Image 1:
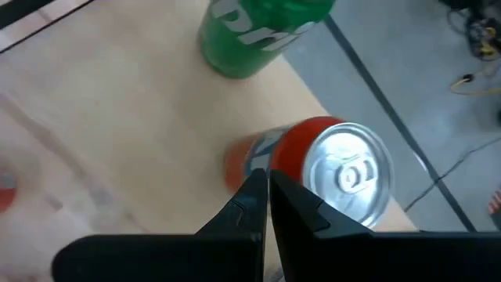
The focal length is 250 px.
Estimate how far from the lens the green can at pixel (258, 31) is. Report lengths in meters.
0.147 metres
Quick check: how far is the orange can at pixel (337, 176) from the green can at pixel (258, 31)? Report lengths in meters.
0.091 metres
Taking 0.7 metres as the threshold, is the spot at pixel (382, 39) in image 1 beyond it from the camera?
Yep
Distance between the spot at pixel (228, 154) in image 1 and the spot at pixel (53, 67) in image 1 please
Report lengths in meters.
0.151 metres
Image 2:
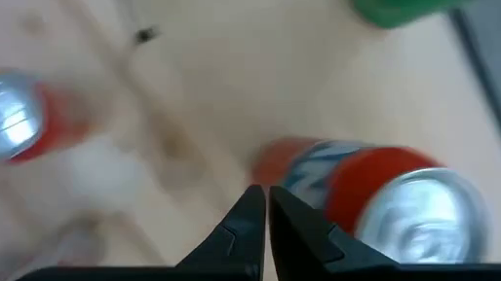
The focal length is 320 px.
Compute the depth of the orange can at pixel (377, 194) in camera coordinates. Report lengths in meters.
0.109 metres
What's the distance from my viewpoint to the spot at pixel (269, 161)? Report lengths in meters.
0.202 metres
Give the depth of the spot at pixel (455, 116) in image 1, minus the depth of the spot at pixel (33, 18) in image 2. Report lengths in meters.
1.565 metres
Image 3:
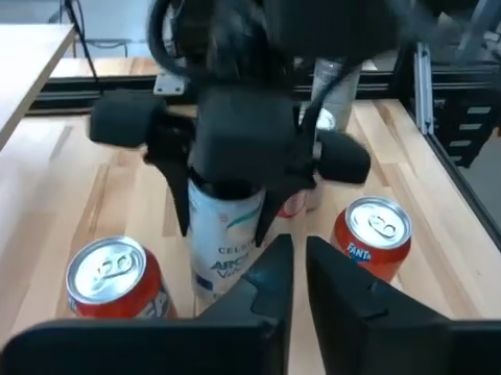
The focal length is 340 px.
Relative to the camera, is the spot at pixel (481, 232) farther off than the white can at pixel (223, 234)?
Yep
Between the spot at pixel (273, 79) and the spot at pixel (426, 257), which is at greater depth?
The spot at pixel (426, 257)
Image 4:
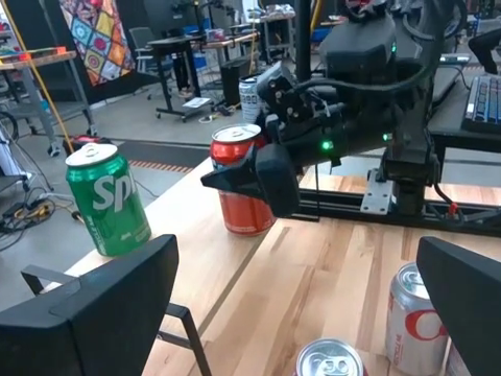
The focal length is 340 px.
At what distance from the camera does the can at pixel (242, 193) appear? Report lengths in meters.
0.356 metres
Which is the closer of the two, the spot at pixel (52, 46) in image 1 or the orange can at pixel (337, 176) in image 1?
The orange can at pixel (337, 176) in image 1
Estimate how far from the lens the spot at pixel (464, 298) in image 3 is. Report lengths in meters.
0.351 metres
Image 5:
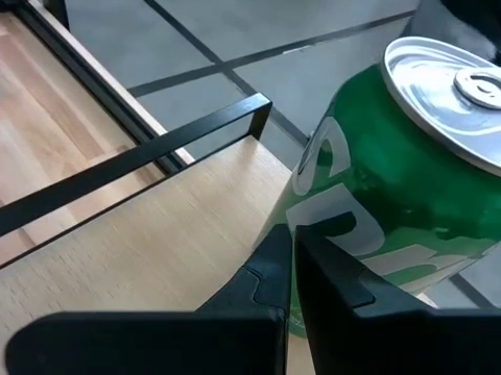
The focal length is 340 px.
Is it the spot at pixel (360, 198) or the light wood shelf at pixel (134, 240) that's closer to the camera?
The spot at pixel (360, 198)
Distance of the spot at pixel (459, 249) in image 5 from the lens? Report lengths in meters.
0.087 metres
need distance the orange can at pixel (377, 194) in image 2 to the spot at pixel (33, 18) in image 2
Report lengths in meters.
0.354 metres
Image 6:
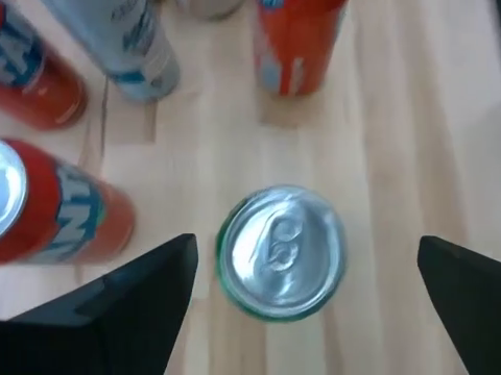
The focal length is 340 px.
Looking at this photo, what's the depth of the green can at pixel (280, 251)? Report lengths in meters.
0.146 metres
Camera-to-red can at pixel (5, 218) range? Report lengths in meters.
0.159 metres
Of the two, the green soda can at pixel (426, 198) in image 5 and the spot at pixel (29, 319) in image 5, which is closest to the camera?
The green soda can at pixel (426, 198) in image 5
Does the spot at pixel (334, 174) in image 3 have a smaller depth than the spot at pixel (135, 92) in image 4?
Yep
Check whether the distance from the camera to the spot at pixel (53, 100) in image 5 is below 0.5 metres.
Yep
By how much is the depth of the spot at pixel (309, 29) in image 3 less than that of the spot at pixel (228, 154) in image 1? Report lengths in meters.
0.095 metres
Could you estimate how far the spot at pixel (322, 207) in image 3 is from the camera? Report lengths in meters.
0.440 metres
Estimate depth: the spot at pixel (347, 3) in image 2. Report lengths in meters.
0.233 metres
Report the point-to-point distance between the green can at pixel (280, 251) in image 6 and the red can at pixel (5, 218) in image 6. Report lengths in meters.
0.124 metres
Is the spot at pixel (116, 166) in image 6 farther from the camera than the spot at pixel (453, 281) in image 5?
Nope
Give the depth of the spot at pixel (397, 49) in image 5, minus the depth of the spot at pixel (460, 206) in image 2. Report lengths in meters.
-0.020 metres
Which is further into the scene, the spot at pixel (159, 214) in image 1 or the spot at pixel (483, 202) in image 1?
The spot at pixel (483, 202) in image 1
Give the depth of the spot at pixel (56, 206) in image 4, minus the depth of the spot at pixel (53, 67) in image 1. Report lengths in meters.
2.577 metres
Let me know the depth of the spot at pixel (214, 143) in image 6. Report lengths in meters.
0.291 metres
